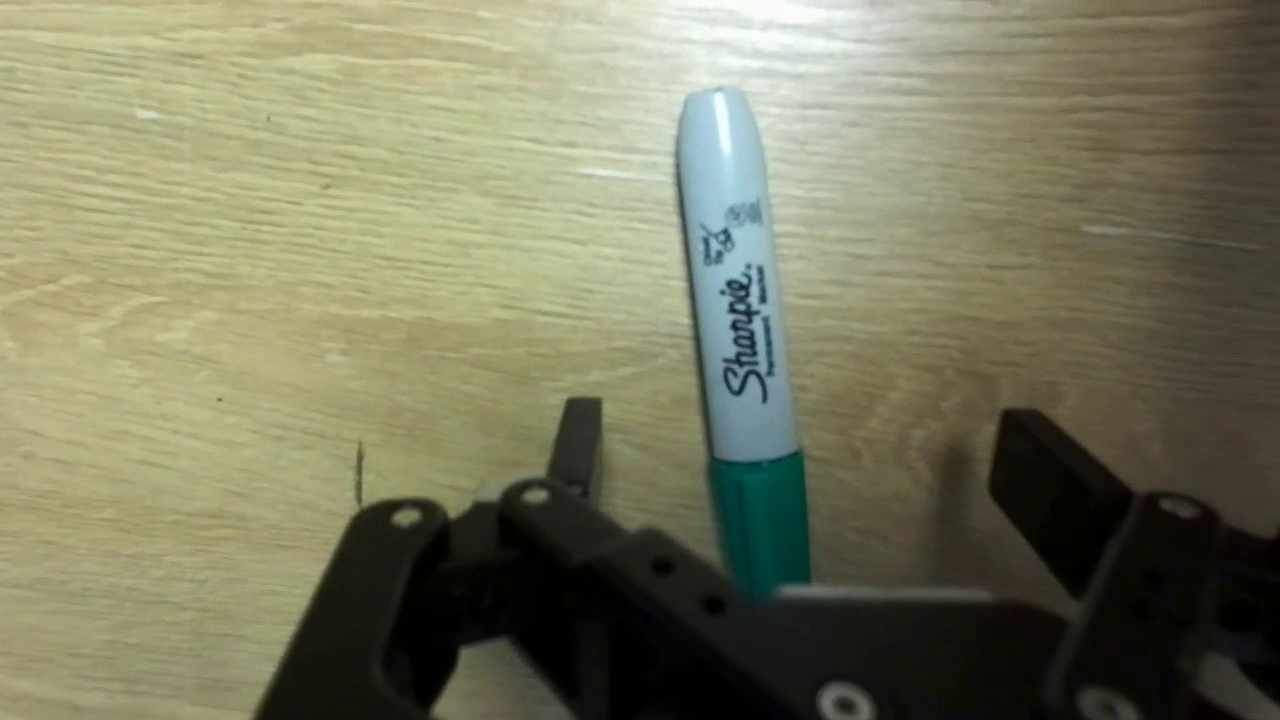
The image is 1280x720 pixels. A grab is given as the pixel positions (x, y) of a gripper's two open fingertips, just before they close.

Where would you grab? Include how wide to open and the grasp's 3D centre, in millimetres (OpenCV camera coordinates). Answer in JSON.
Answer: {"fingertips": [[660, 360], [830, 339]], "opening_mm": 44, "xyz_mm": [25, -3, 190]}

